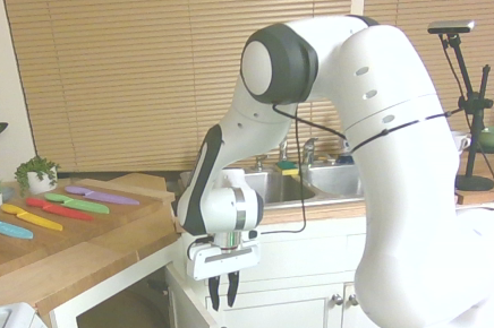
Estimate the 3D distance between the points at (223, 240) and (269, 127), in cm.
34.8
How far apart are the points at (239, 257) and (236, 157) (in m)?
0.350
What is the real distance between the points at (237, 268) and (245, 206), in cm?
22.7
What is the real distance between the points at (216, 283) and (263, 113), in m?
0.480
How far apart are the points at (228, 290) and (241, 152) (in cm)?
44.4
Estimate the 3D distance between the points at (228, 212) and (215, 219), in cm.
3.0
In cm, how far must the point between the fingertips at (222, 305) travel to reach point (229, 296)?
2.9
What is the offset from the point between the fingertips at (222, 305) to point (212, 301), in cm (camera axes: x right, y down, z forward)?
-2.7, -1.4, -1.7
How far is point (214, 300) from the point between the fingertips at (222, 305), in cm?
4.2
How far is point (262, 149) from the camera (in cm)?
78.9
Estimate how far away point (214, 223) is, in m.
0.914
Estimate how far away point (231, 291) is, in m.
1.115
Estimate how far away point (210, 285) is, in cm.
109.0
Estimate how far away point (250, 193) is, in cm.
93.3
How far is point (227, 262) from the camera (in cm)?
107.4
